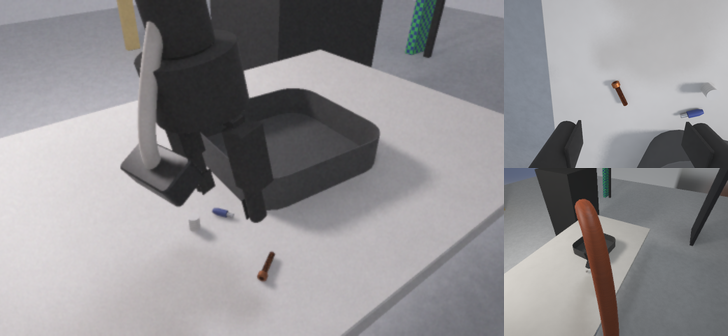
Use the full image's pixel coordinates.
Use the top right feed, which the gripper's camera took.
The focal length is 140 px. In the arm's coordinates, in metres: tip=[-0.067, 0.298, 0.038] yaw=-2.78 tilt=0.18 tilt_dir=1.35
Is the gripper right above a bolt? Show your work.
Bolt: pixel (619, 92)
Where the gripper would land: (633, 68)
Offset right in the picture: about -0.018 m
Offset up in the picture: about -0.036 m
Picture right, in the arm's axes = (cos(yaw), sin(yaw)) = (cos(-2.78), sin(-2.78)) = (-0.935, -0.354)
Picture up, in the arm's axes = (-sin(yaw), cos(yaw)) = (0.354, -0.935)
Move = offset right * picture right + offset up * picture up = -0.018 * (-0.935, -0.354) + (-0.036) * (0.354, -0.935) = (0.004, 0.040) m
Target = tip + move = (-0.067, 0.298) + (0.004, 0.040) = (-0.063, 0.338) m
Length of the move = sqrt(0.004^2 + 0.040^2) = 0.040 m
Lined up (within 0.02 m)? 0.040 >= 0.02, so no
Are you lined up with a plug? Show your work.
Plug: pixel (692, 113)
Where the gripper would land: (633, 68)
Offset right in the picture: about 0.095 m
Offset up in the picture: about -0.065 m
Picture right, in the arm's axes = (cos(yaw), sin(yaw)) = (cos(-2.78), sin(-2.78)) = (-0.935, -0.354)
Picture up, in the arm's axes = (-sin(yaw), cos(yaw)) = (0.354, -0.935)
Move = offset right * picture right + offset up * picture up = 0.095 * (-0.935, -0.354) + (-0.065) * (0.354, -0.935) = (-0.112, 0.027) m
Target = tip + move = (-0.067, 0.298) + (-0.112, 0.027) = (-0.179, 0.325) m
Length of the move = sqrt((-0.112)^2 + 0.027^2) = 0.115 m
Lined up (within 0.02 m)? 0.115 >= 0.02, so no
